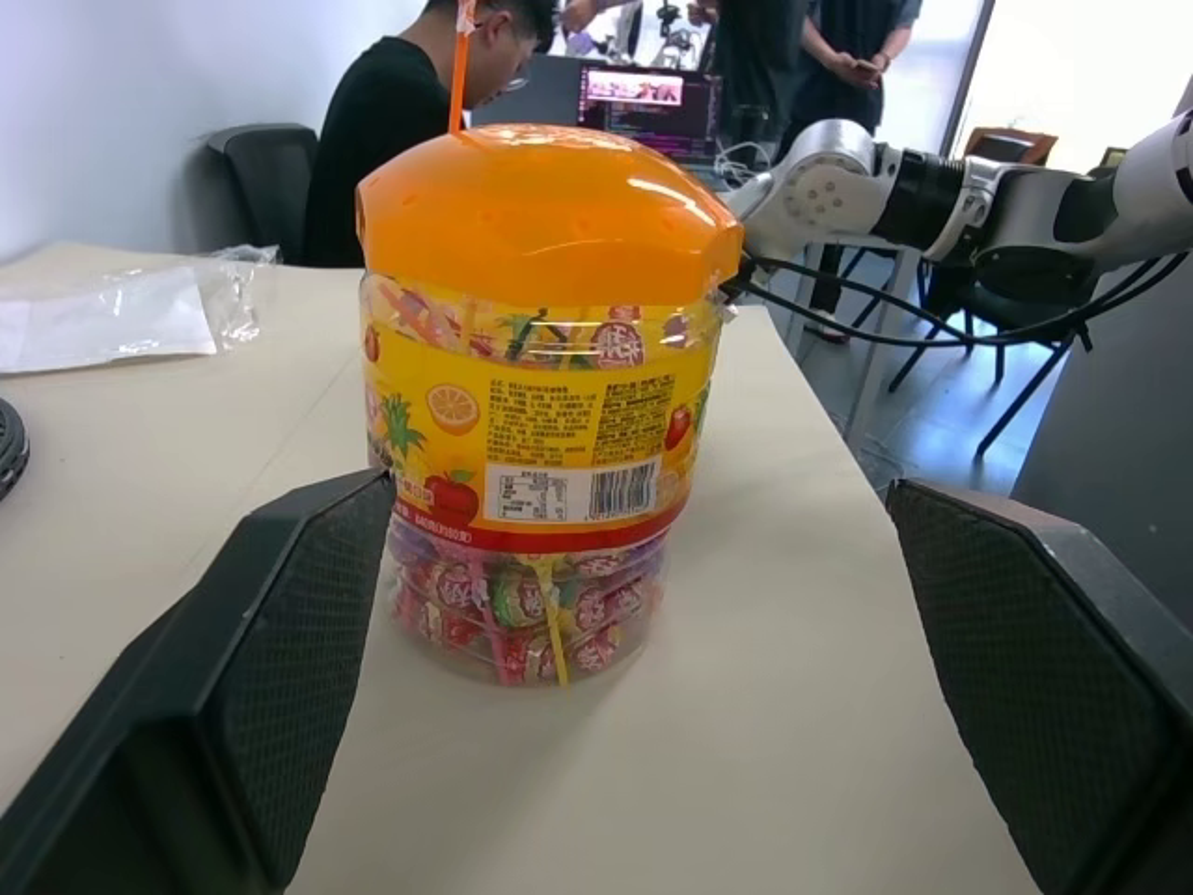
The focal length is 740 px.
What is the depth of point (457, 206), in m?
0.20
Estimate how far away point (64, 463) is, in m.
0.41
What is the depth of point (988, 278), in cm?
40.7
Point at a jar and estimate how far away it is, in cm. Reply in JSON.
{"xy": [552, 373], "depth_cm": 19.9}
